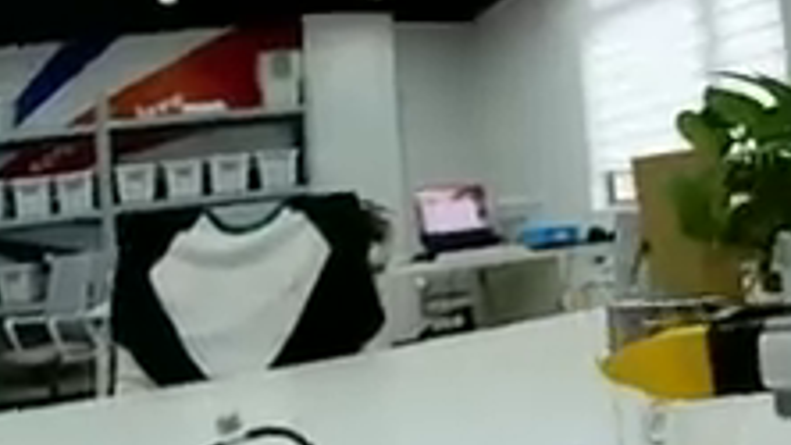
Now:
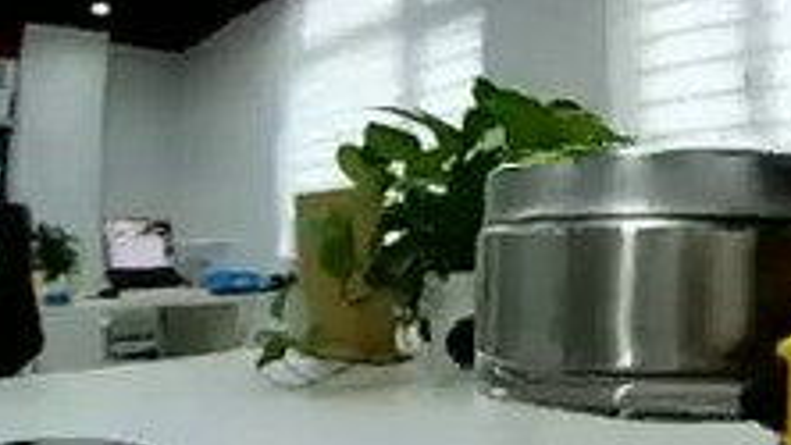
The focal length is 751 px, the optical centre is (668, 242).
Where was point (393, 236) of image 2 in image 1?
[741, 197]
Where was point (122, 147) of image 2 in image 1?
[420, 118]
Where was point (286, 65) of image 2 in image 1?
[579, 25]
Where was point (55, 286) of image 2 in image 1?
[371, 257]
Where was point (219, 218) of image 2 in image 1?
[528, 176]
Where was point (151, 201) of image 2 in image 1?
[458, 167]
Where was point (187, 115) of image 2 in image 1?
[482, 82]
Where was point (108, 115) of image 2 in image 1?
[401, 90]
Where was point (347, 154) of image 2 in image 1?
[685, 119]
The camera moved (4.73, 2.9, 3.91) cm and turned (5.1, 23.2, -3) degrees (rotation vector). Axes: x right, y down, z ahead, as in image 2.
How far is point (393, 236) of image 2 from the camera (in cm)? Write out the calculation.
Match in image 1: (741, 197)
Lens distortion: too large to triangulate
Depth ≈ 87.6 cm
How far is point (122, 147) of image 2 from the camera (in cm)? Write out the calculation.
Match in image 1: (420, 118)
Lens distortion: too large to triangulate
Depth ≈ 418.4 cm
